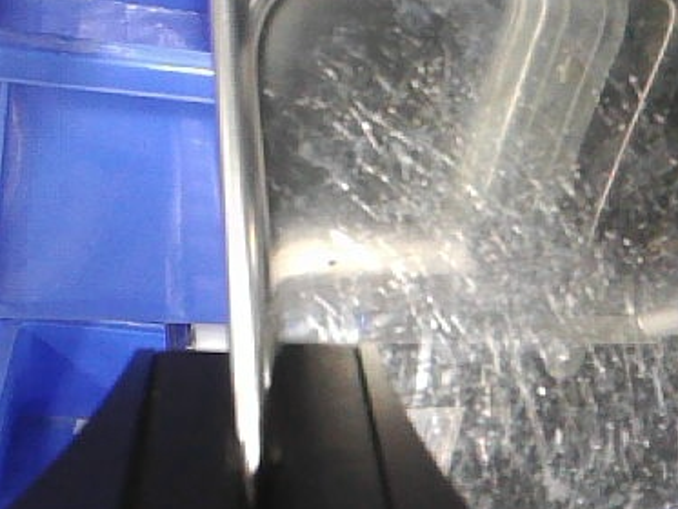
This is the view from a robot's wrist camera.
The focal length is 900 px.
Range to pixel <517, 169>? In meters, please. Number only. 0.199
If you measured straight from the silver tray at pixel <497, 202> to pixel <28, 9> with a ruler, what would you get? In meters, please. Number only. 0.529
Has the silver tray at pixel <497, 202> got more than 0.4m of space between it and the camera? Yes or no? No
